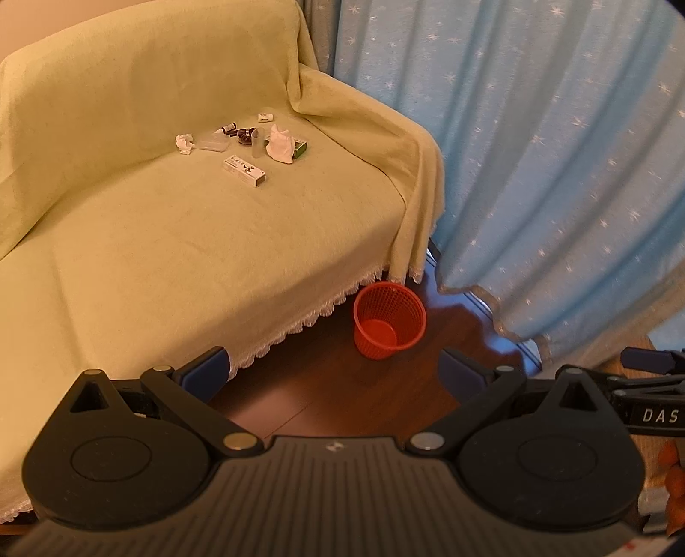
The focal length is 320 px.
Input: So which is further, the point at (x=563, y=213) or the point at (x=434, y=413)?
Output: The point at (x=434, y=413).
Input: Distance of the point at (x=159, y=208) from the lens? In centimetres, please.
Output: Approx. 68.9 centimetres.
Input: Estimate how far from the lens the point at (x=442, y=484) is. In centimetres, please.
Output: Approx. 4.8 centimetres.
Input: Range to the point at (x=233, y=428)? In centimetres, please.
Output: Approx. 6.6 centimetres.
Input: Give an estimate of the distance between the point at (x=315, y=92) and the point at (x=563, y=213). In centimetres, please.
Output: Approx. 79.6 centimetres.
